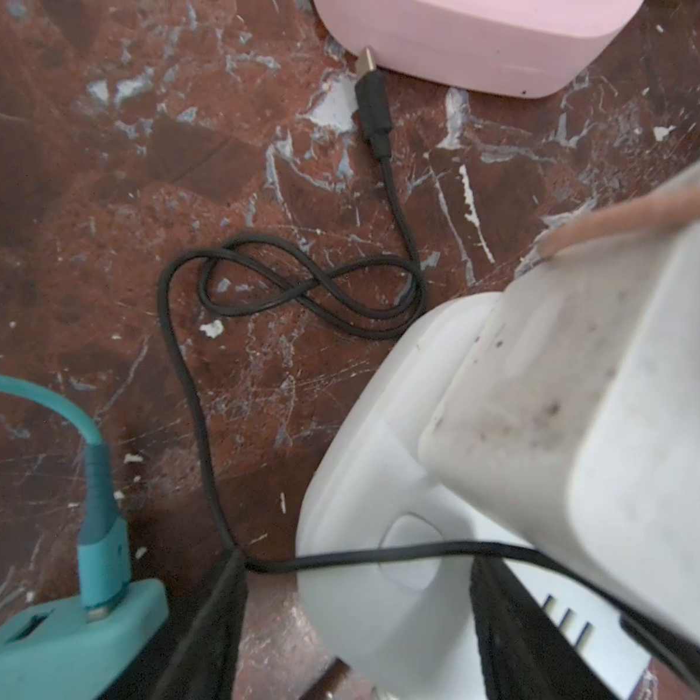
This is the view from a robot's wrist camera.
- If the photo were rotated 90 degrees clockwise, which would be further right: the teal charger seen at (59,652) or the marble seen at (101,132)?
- The marble
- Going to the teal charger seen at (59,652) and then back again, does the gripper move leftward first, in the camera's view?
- Yes
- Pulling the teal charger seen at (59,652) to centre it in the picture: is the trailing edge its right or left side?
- Left
